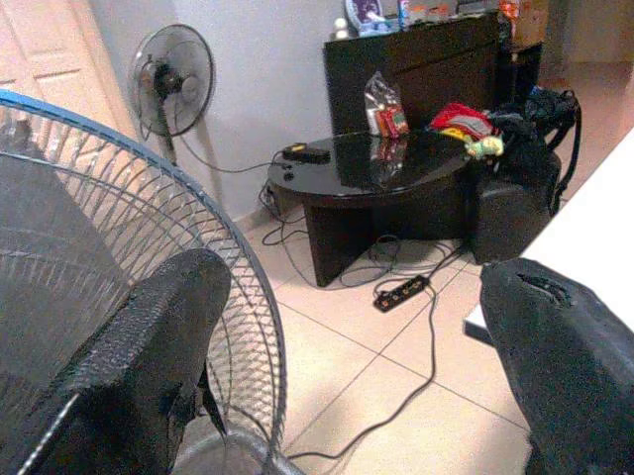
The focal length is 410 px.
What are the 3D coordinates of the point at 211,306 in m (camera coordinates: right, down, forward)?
(-0.024, 0.015, 0.088)

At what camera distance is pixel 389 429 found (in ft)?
2.924

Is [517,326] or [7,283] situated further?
[7,283]

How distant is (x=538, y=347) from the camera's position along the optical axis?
0.246 ft

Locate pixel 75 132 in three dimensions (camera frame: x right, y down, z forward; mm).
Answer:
(-143, -63, 233)

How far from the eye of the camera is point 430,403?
3.016ft

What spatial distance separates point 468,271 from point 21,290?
1.204 meters

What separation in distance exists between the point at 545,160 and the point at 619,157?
0.617 m

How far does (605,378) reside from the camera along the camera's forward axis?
0.194 ft

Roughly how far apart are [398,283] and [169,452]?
1229mm

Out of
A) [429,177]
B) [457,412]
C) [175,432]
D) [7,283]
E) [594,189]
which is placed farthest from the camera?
[429,177]

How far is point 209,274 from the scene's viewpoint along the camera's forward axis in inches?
3.52

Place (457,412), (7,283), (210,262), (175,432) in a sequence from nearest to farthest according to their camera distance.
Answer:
(175,432)
(210,262)
(7,283)
(457,412)

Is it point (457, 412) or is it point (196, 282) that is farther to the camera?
point (457, 412)

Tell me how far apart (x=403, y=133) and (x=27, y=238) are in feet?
4.473

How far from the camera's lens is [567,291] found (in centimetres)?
7.4

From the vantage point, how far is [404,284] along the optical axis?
123.3 cm

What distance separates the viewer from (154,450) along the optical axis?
0.063 meters

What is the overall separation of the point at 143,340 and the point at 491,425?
96.9 cm

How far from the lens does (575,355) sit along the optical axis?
66mm

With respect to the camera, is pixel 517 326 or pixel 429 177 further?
pixel 429 177

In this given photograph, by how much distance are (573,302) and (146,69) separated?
131.9cm

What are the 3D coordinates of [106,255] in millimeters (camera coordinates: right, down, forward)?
(-138, 11, 258)
